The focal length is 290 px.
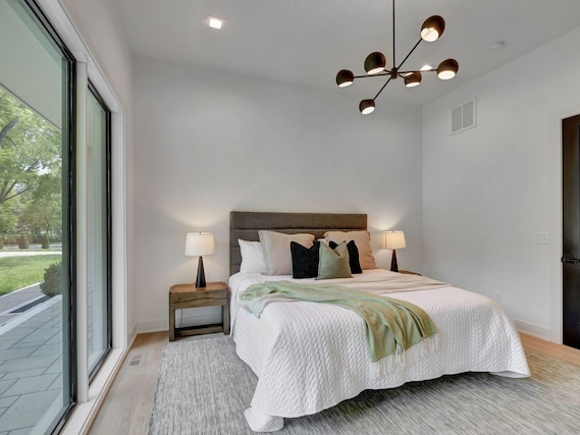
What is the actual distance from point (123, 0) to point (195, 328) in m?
3.23

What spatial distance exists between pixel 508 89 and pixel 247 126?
3178mm

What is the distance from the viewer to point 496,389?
213 cm

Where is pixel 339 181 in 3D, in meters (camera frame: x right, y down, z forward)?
(0.72, -0.52, 4.23)

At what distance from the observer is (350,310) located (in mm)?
1975

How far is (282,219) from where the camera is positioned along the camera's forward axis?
3788mm

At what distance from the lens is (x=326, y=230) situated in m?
4.01

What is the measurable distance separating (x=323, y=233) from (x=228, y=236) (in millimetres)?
1263

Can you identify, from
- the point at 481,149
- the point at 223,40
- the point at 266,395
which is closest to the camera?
the point at 266,395

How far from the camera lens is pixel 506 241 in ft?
11.6

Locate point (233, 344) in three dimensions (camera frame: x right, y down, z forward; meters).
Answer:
(-0.57, 1.29, 2.96)

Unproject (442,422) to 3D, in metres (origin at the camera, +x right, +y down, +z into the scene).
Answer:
(0.94, 1.26, 1.80)

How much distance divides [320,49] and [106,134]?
2358 millimetres

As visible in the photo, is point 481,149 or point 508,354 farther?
point 481,149

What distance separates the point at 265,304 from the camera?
6.89ft

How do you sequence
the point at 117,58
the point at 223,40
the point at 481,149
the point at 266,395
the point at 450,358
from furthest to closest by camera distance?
the point at 481,149
the point at 223,40
the point at 117,58
the point at 450,358
the point at 266,395

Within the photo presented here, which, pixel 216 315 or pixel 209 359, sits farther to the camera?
pixel 216 315

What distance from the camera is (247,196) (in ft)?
12.3

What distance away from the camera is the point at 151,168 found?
3347 mm

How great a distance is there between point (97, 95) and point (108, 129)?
432 millimetres

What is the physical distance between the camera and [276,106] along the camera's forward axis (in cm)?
391

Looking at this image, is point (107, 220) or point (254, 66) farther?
point (254, 66)

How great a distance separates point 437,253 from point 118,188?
432 cm
